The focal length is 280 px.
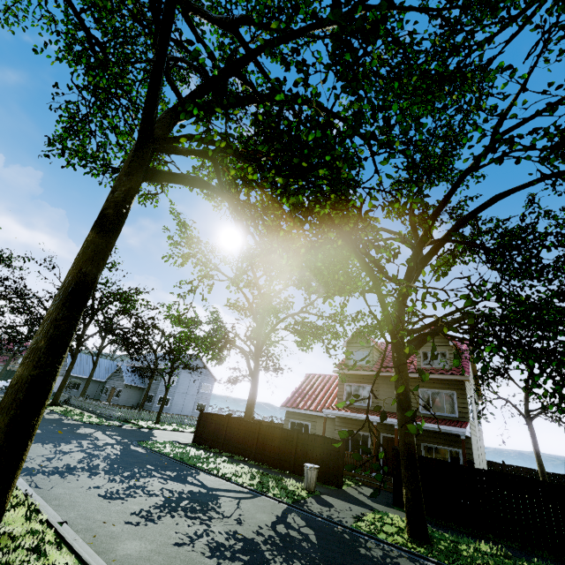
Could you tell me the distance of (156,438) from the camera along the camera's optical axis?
2017cm

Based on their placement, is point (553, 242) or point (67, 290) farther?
point (553, 242)

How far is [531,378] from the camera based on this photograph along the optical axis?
76.5 feet

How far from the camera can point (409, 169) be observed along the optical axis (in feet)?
52.5

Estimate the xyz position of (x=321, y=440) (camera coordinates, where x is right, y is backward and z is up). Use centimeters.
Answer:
(208, -1496, -835)

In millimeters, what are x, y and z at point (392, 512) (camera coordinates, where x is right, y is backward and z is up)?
(4274, -10984, -8942)

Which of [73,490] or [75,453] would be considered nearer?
[73,490]

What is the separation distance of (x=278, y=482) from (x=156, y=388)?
34.6 meters

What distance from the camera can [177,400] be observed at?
4297cm

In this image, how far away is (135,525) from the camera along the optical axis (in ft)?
21.3

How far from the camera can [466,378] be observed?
16.1 meters

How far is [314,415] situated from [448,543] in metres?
13.5

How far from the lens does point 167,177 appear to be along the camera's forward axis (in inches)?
336

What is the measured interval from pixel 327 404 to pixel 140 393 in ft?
109

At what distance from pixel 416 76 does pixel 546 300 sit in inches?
303

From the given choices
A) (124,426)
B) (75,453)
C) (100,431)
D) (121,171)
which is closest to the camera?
(121,171)

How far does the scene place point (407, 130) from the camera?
6027 mm

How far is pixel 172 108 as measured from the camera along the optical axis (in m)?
8.75

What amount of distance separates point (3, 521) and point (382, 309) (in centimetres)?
1041

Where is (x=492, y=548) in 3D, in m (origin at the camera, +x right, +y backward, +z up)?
(6.40, -8.62, -8.12)

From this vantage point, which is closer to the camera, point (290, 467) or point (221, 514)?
point (221, 514)

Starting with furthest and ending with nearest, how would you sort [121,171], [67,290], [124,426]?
1. [124,426]
2. [121,171]
3. [67,290]

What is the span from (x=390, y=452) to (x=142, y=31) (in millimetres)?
23273
